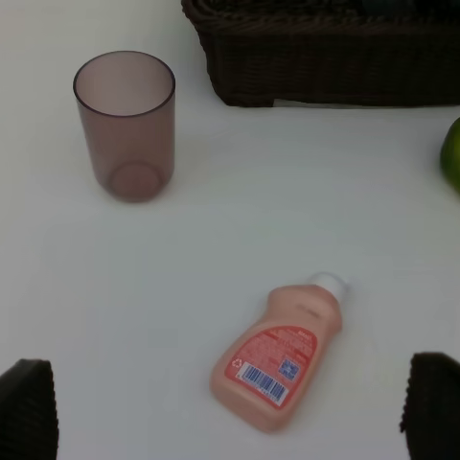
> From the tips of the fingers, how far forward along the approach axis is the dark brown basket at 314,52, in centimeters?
38.7
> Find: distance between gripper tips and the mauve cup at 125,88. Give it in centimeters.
35.0
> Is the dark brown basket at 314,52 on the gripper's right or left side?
right
